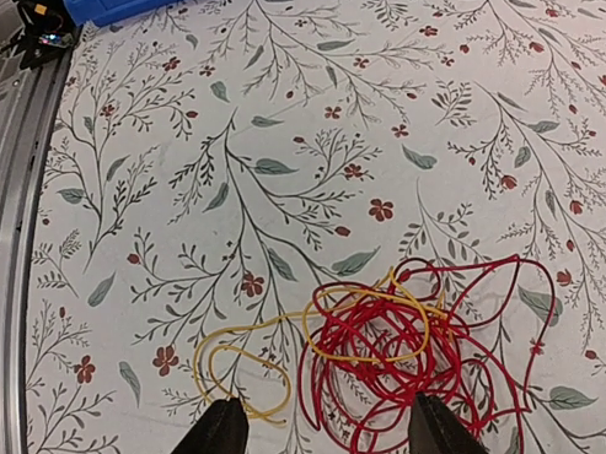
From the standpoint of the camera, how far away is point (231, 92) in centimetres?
34.2

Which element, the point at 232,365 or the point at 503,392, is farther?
the point at 232,365

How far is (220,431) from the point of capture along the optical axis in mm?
83

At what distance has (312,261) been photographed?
0.261m

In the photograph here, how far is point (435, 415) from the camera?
0.081 m

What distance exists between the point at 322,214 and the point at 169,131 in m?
0.154

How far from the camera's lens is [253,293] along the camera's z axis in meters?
0.257

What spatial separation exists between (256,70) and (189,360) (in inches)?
9.69

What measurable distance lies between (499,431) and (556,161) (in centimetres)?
19.3

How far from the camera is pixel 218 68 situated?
0.361 metres

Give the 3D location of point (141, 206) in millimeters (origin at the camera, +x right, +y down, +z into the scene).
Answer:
(-121, -14, 301)

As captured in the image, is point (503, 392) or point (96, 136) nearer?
point (503, 392)

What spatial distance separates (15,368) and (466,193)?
1.151ft

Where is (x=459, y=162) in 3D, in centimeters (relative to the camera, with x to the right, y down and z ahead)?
(11.0, -4.5, 27.9)

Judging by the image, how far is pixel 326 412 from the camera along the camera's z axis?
218mm

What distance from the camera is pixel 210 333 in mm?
249

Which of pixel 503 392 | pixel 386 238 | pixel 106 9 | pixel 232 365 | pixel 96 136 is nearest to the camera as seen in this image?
pixel 503 392
